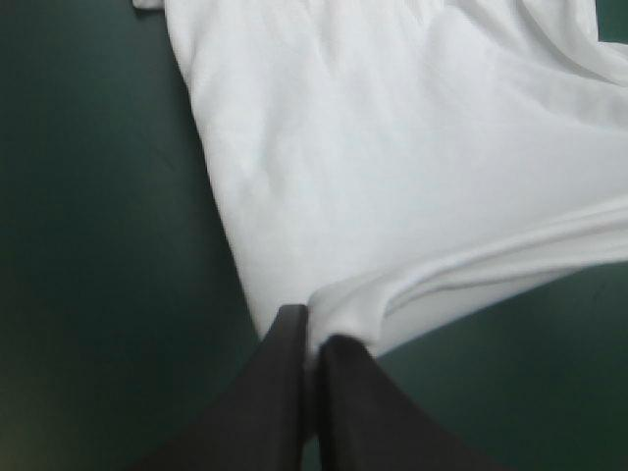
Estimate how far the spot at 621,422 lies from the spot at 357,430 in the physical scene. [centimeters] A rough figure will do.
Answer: 42cm
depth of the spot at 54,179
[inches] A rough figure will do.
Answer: 14in
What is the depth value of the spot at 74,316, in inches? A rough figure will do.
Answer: 13in
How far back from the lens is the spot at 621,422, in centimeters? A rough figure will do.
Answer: 38cm
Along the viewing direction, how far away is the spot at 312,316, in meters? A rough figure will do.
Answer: 0.11m
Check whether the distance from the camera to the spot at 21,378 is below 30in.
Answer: yes
